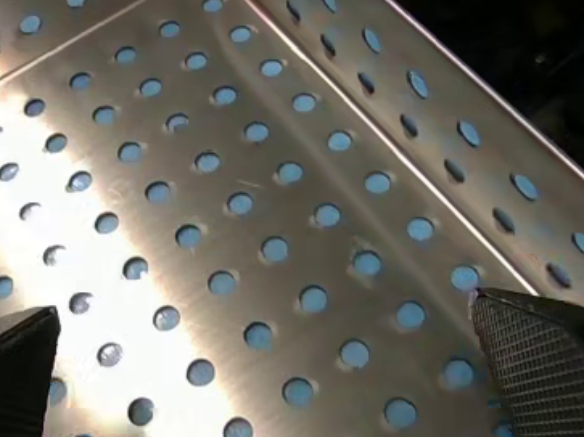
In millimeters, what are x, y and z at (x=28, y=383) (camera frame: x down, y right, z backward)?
(23, -37, -83)

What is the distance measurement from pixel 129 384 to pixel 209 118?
7.5 centimetres

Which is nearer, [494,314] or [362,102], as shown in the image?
[494,314]

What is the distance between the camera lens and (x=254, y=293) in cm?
15.0

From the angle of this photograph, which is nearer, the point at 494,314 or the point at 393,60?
the point at 494,314

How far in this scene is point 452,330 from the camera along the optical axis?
0.145 metres

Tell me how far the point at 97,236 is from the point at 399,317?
0.077m

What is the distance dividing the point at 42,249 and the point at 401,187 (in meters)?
0.092

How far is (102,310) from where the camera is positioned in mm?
149

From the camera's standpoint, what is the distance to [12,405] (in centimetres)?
7.6

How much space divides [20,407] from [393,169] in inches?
4.35

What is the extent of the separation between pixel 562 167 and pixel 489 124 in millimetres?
17

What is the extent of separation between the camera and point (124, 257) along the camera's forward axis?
0.155 meters

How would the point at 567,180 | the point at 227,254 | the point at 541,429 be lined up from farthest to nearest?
1. the point at 227,254
2. the point at 567,180
3. the point at 541,429

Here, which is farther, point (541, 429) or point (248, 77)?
point (248, 77)

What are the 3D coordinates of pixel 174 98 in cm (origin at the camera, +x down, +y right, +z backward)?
(-3.4, -3.3, -17.6)

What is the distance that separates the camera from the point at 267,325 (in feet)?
0.481

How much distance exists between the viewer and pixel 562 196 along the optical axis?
5.10 inches

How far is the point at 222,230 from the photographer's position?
0.158m

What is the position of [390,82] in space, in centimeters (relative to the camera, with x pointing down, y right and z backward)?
(-3.2, 2.2, -15.2)

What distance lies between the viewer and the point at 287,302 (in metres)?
0.149

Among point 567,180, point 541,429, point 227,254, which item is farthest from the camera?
point 227,254

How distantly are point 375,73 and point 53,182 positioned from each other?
3.47 inches
